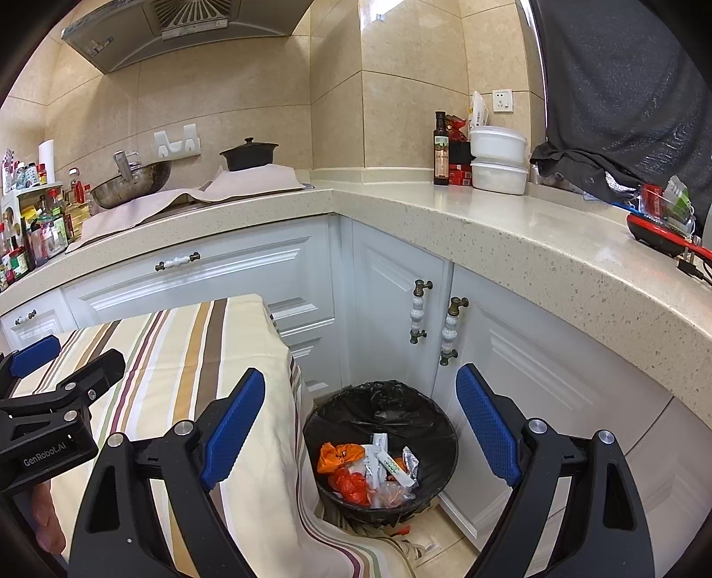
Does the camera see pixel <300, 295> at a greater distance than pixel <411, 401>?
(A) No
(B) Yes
B
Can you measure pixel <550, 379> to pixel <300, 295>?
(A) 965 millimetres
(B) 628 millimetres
B
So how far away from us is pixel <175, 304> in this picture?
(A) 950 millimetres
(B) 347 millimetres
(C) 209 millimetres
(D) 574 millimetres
D
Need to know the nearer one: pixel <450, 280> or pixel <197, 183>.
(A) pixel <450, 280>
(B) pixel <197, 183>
A
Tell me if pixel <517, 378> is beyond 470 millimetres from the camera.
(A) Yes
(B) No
B
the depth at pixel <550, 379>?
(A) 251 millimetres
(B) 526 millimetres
A
